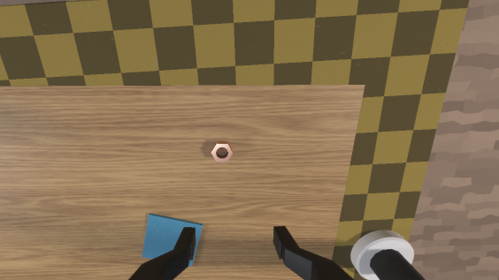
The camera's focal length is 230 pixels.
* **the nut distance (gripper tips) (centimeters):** 17
